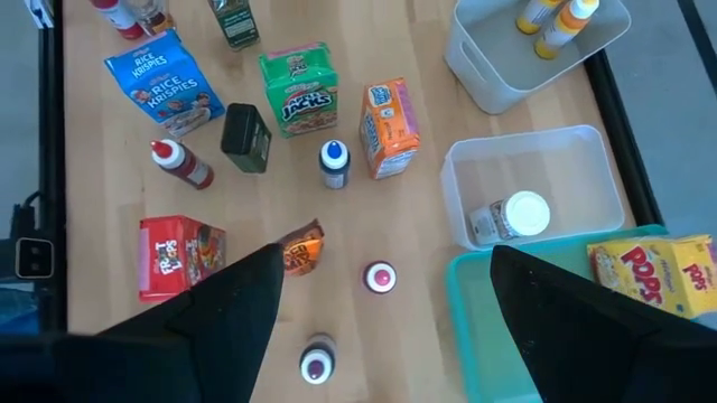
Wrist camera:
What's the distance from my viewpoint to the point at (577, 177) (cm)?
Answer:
48.0 centimetres
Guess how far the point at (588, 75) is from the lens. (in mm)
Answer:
513 millimetres
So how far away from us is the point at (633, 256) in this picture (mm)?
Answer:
389 millimetres
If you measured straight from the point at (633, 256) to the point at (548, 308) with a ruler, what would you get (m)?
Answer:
0.403 metres
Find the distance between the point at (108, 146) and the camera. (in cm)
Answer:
46.4 centimetres
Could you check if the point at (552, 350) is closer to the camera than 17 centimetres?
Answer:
Yes
